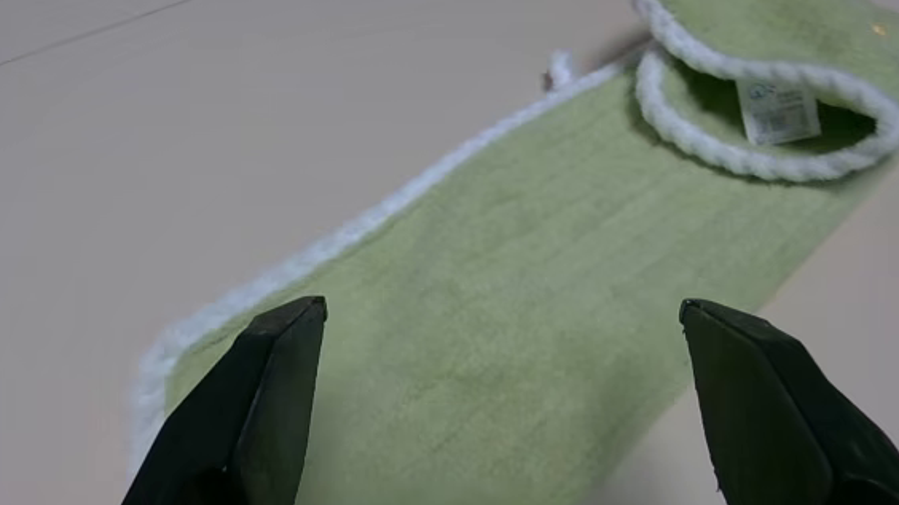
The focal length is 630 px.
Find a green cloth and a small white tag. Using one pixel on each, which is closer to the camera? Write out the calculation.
Green cloth: at (506, 348), depth ≈ 19.3 cm
Small white tag: at (780, 112), depth ≈ 24.2 cm
Comparison: 19.3 < 24.2
Answer: green cloth
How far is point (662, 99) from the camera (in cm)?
25.5
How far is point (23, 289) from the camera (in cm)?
22.8
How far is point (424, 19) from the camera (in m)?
0.367
